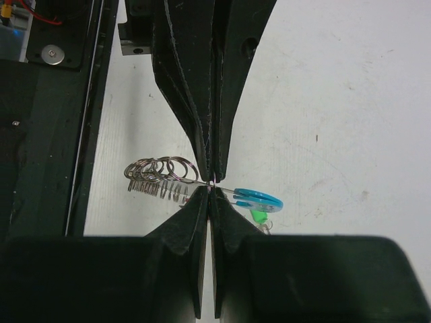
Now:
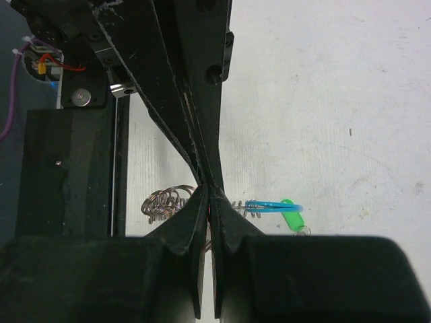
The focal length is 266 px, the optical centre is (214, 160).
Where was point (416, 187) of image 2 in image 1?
[362, 194]
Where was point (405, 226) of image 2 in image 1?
[349, 227]
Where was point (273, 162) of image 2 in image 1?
[246, 155]
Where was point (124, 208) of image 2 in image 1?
[88, 183]
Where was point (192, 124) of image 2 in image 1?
moved
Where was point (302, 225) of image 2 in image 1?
[265, 218]
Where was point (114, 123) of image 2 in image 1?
[87, 90]
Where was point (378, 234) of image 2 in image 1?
[327, 232]
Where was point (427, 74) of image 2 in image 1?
[383, 98]
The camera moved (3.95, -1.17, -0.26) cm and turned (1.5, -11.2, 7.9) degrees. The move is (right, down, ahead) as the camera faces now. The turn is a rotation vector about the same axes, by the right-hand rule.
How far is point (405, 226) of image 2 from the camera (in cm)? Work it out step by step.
In image 1: (349, 227)
Lens distortion: small
Corrected for the turn = (349, 227) rotated by (-1.5, 11.2, -7.9) degrees = (434, 218)
Shift in x = 434 - 405 = 29 px
Pixels from centre = 434 - 214 = 220 px
Depth = (focal length · move right - pixels from centre · move ahead) / shift = (266 · 3.95 - 220 · (-0.26)) / 29 = (1050.7 - (-57.2)) / 29 = 1107.9 / 29 = 38.2 cm
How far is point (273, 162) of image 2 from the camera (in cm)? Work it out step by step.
In image 1: (246, 155)
Lens distortion: small
Corrected for the turn = (246, 155) rotated by (-1.5, 11.2, -7.9) degrees = (300, 154)
Shift in x = 300 - 273 = 27 px
Pixels from centre = 300 - 214 = 86 px
Depth = (focal length · move right - pixels from centre · move ahead) / shift = (266 · 3.95 - 86 · (-0.26)) / 27 = (1050.7 - (-22.36)) / 27 = 1073.06 / 27 = 39.7 cm
